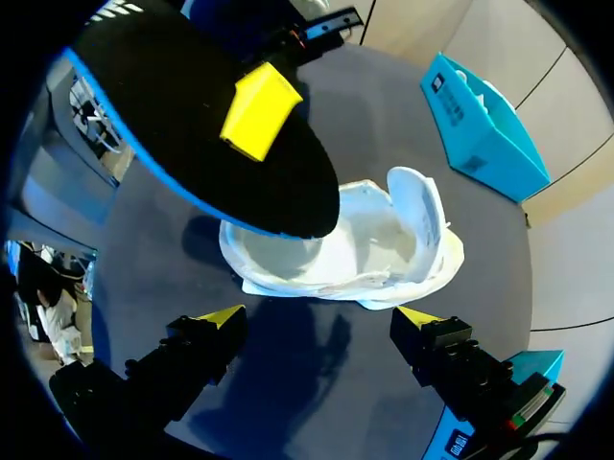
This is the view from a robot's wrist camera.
In this image, is point (260, 270) over 20 cm away from the camera? Reply YES or NO.
NO
Please verify whether the lens is less than 50 cm from point (375, 323). Reply YES or NO.
YES
Work out how far point (227, 153) is from the camera's viewpoint. [cm]
6.4 cm
what depth is point (441, 133) at
[cm]
36.0 cm
Give the depth of point (451, 200) relative to the camera. [cm]
30.9 cm
please estimate depth for point (360, 323)
[cm]
23.1 cm
Give an estimate of the distance between point (451, 200) and point (441, 133). [cm]
18.3 cm
What's the range from the camera to point (249, 345), in cm?
20.6 cm
